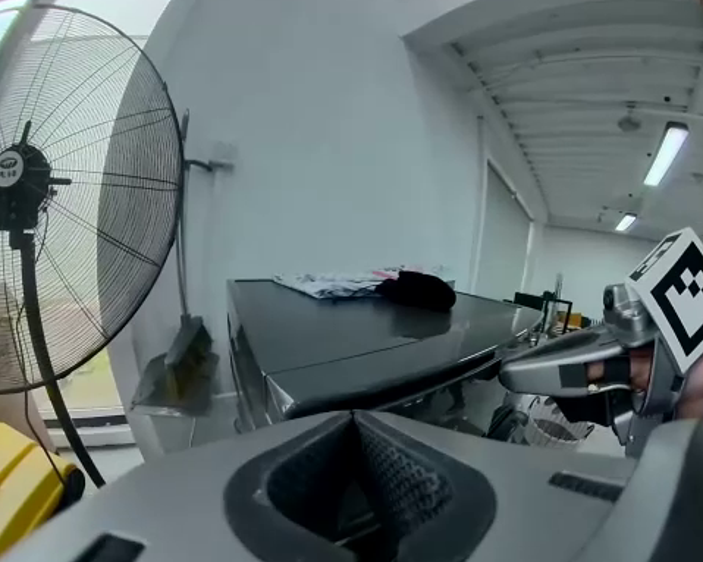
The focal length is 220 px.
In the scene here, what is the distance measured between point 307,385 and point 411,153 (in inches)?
59.97

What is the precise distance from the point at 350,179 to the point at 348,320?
37.66 inches

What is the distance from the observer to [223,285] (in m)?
0.74

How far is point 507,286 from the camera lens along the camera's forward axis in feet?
12.32

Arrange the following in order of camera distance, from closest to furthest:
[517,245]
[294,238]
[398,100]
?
1. [294,238]
2. [398,100]
3. [517,245]

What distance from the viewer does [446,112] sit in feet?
4.97

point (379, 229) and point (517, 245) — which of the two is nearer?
point (379, 229)

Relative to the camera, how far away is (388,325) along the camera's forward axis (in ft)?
0.77

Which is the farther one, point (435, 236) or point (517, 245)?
point (517, 245)

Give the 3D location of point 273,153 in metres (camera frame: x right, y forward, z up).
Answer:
(-0.298, 0.787, 0.500)

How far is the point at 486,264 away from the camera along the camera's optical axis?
8.869ft

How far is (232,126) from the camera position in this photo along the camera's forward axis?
0.67 metres

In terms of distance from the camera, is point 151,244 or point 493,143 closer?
point 151,244

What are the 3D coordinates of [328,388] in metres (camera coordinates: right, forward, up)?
(-0.014, 0.121, -0.063)

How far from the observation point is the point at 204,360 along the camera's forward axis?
0.61 meters

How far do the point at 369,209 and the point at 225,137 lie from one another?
730 millimetres

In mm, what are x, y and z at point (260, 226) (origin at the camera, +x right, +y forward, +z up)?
(-342, 803, 209)

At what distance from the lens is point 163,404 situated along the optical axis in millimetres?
443

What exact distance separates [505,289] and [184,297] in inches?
182.37

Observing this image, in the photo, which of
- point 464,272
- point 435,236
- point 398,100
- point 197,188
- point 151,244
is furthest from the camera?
point 464,272

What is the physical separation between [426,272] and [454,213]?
1.47 metres

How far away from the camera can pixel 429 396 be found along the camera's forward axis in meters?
0.14

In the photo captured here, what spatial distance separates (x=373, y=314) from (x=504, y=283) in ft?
13.97
